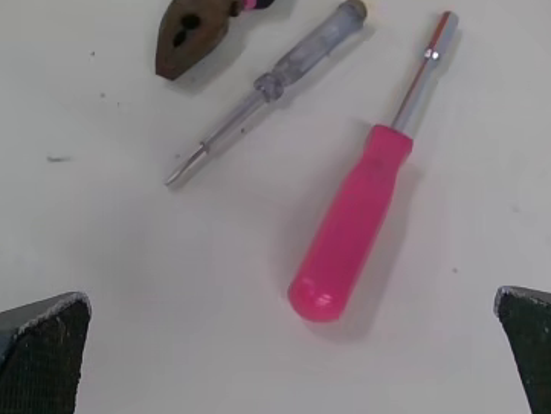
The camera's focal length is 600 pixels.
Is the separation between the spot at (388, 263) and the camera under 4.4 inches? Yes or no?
No.
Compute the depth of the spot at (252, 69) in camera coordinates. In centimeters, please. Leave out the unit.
25.8
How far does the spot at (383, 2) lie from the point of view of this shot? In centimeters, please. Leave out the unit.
29.0
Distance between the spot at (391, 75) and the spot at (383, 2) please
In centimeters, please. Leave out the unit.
4.4
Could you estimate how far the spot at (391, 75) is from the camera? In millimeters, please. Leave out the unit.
268
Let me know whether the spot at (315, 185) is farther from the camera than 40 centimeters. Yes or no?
No.
